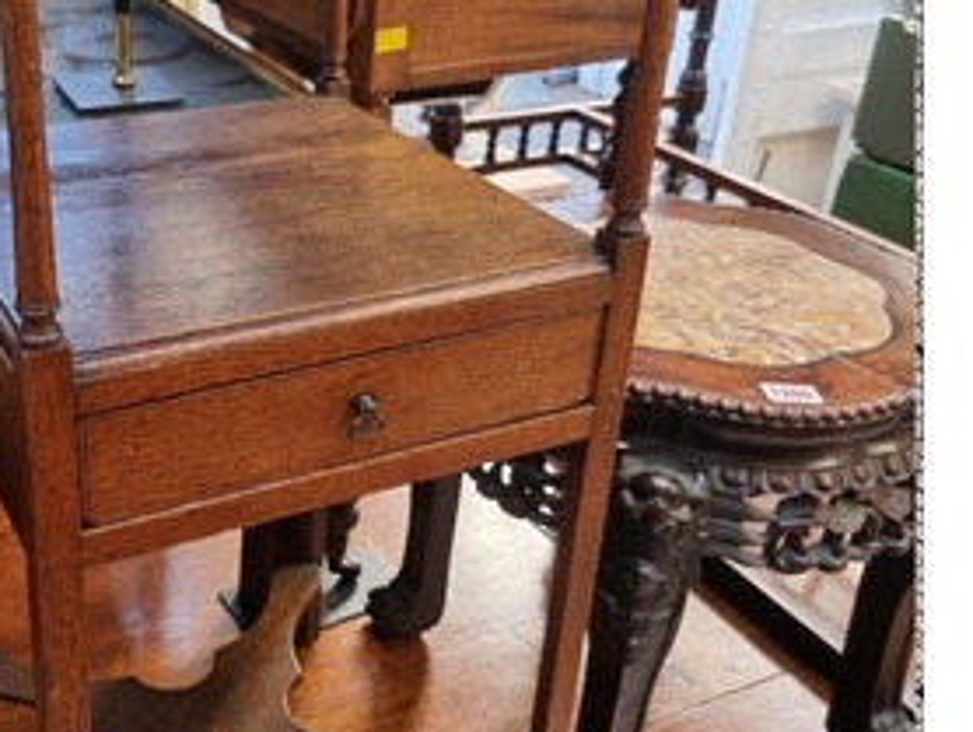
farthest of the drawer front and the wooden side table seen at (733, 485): The wooden side table.
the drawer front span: 0.27 m.
